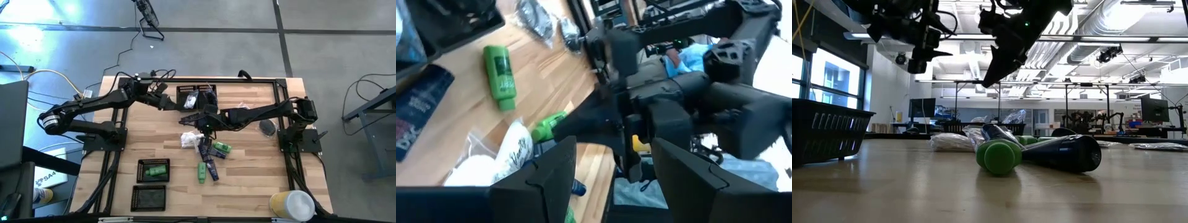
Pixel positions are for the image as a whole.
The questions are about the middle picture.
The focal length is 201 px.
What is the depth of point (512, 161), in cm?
28.8
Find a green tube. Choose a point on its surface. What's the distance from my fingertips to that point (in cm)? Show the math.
Where the fingertips would meet: at (613, 148), depth: about 11.0 cm
Green tube: at (500, 74), depth: about 30.5 cm
Ahead = object depth - fingertip depth = 30.5 - 11.0 = 19.5 cm
Right of the fingertips: about -15.6 cm
Down from the fingertips: about -7.8 cm
Straight-line distance = sqrt(ahead^2 + right^2 + down^2) = sqrt(19.5^2 + (-15.6)^2 + (-7.8)^2) = 26.2 cm
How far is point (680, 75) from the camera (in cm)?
26.1
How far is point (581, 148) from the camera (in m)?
0.540
